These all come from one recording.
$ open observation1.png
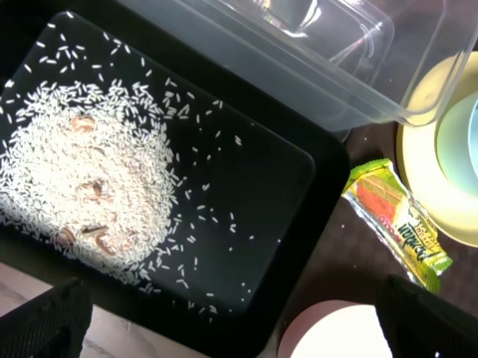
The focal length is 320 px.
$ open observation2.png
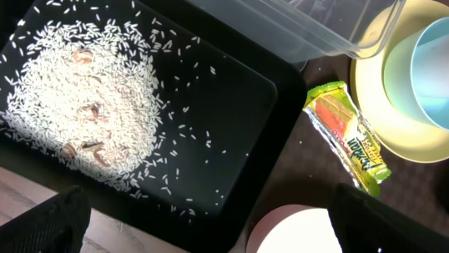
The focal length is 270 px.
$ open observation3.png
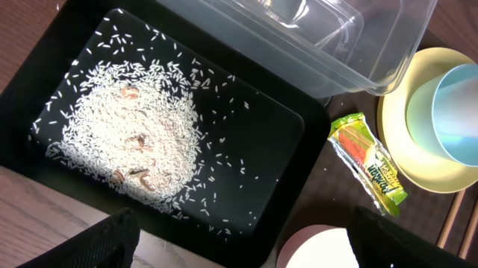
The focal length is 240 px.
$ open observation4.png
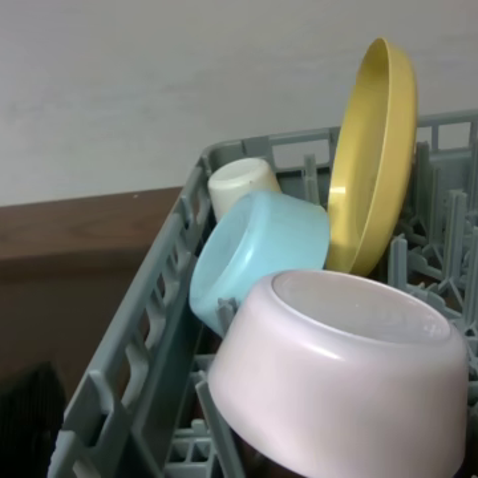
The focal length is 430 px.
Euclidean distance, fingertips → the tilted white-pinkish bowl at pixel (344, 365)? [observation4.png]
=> 6.4 cm.
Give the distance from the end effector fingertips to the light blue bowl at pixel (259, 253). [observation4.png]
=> 16.3 cm.
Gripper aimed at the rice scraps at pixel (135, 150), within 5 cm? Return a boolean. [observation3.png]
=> False
